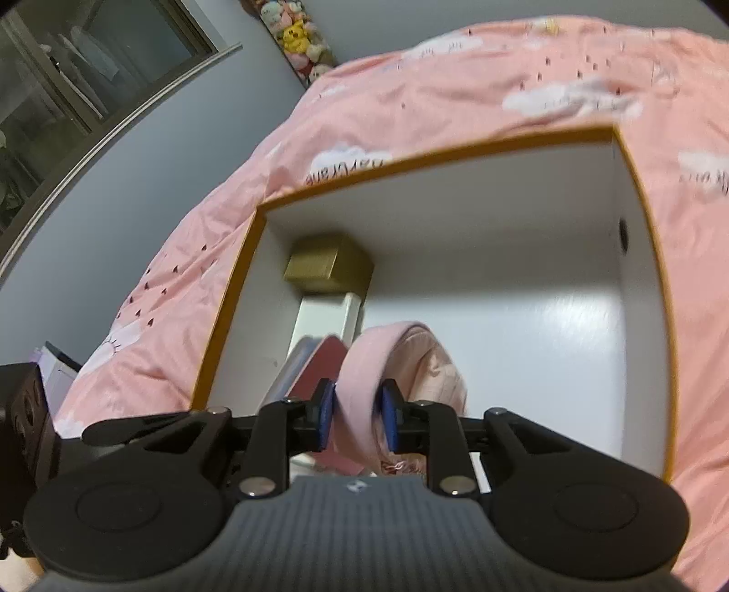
[request] How far off is point (147, 86) from whoever took this picture? No need to be exact. Tell me briefly.
[reply] Around 120 cm.
[request] Could you work out the distance between point (480, 211) and point (147, 86)? No need to be exact. Tell me briefly.
[reply] About 183 cm.
[request] I'd like the distance from the camera to point (228, 160). No need to be exact. Tell me briefly.
[reply] Maybe 153 cm.
[request] Which one's nearer, point (250, 336) or point (224, 119)? Tell me briefly.
[reply] It's point (250, 336).
